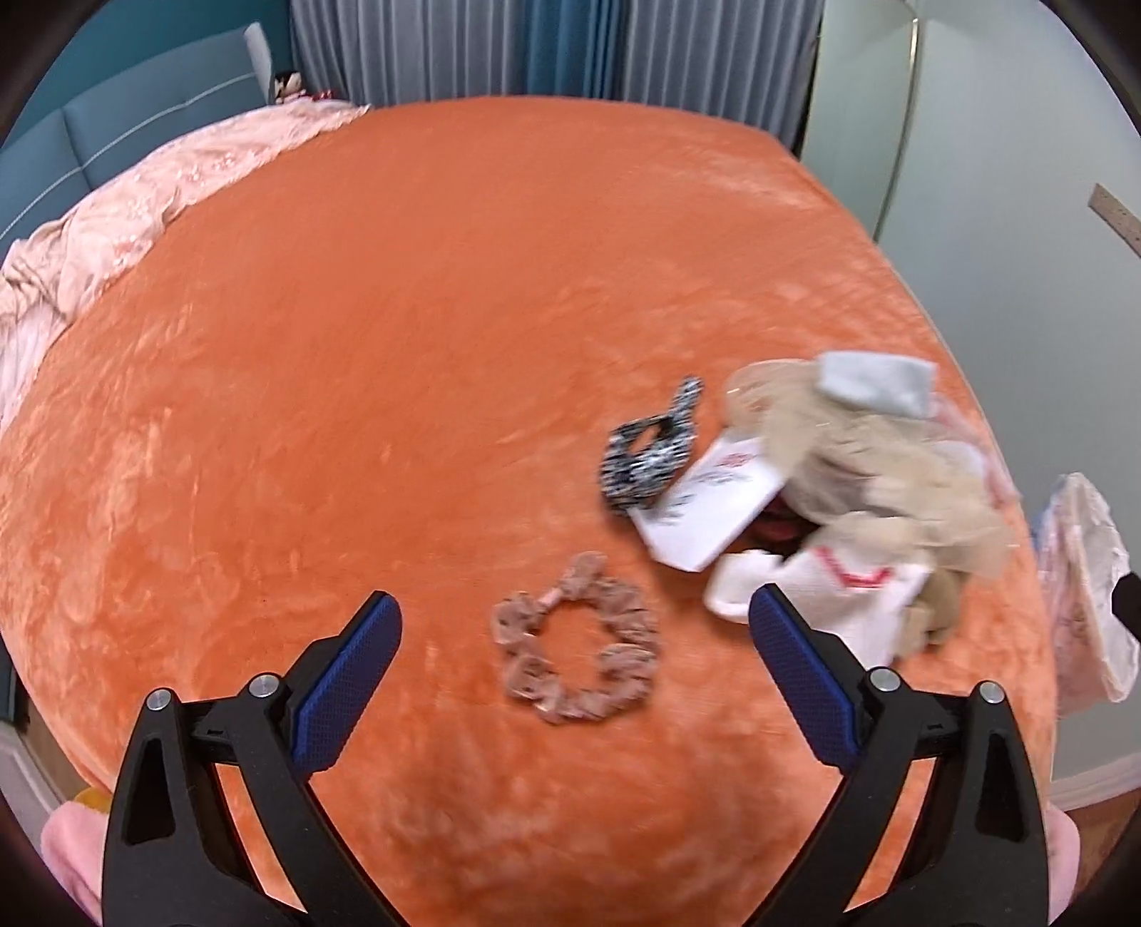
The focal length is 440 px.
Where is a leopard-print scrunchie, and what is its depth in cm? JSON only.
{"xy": [651, 446], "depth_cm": 20.3}
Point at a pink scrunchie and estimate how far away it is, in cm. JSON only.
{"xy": [573, 660], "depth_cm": 17.9}
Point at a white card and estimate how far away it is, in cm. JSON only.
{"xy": [712, 513], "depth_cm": 18.6}
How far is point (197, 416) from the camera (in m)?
0.250
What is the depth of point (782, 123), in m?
1.263
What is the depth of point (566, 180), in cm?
50.7
